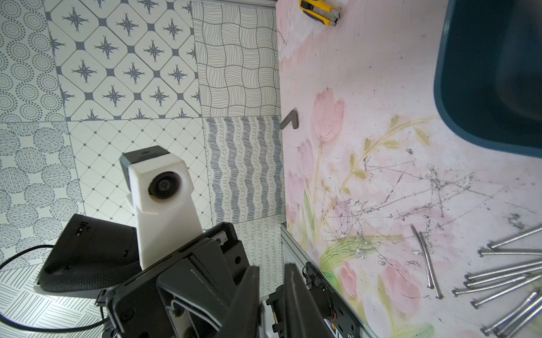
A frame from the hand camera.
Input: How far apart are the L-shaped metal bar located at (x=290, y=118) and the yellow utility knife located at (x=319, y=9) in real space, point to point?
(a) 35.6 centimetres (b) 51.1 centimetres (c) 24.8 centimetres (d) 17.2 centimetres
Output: (c)
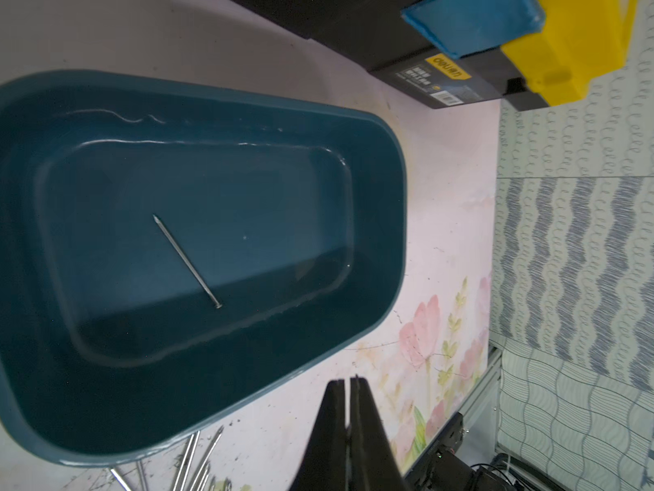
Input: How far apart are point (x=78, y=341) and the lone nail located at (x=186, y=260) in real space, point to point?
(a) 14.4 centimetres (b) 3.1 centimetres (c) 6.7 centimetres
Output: (c)
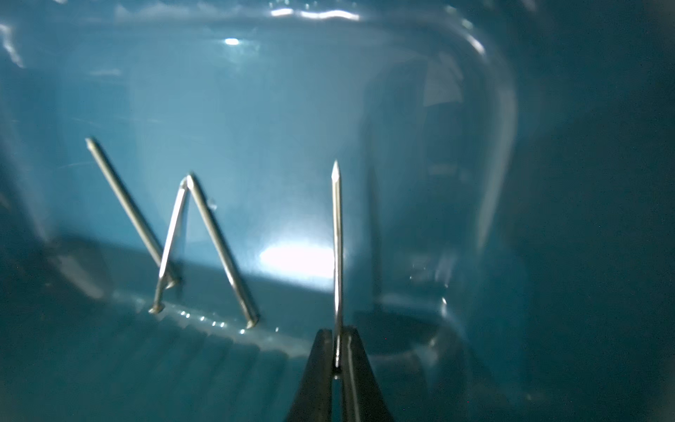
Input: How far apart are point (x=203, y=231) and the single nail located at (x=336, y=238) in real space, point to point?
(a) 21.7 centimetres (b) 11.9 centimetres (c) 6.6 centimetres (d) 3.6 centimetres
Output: (c)
